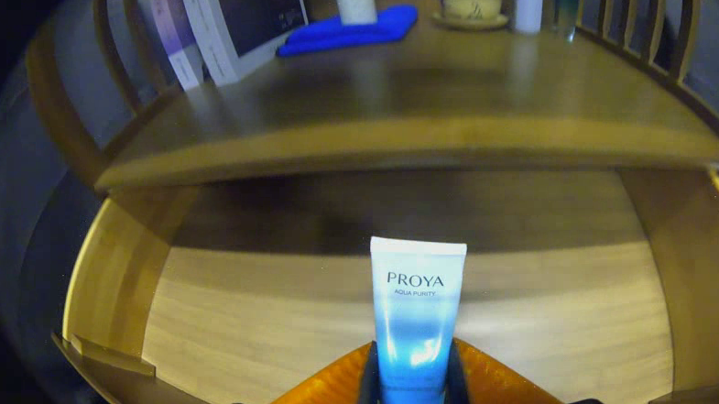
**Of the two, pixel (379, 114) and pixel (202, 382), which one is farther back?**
Pixel (202, 382).

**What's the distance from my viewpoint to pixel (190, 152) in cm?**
About 18.2 cm.

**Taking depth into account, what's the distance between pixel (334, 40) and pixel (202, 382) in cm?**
About 37.7 cm.

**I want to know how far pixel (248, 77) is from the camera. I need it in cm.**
About 26.2 cm.

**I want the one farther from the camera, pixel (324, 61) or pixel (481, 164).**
Pixel (324, 61).

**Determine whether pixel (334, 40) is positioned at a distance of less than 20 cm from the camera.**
No.

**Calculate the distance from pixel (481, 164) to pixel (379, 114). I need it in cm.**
About 6.4 cm.

